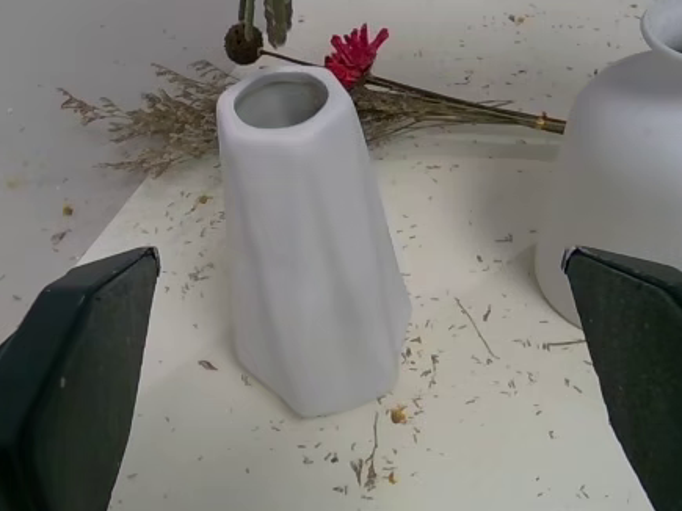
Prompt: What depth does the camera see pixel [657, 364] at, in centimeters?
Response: 8.3 centimeters.

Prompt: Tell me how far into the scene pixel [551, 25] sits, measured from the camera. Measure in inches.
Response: 17.4 inches.

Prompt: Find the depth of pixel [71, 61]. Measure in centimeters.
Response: 45.1 centimeters.

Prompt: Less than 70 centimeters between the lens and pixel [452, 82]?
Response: Yes.

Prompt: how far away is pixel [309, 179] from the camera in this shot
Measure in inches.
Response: 6.9 inches.

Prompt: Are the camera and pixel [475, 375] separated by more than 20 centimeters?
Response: Yes.

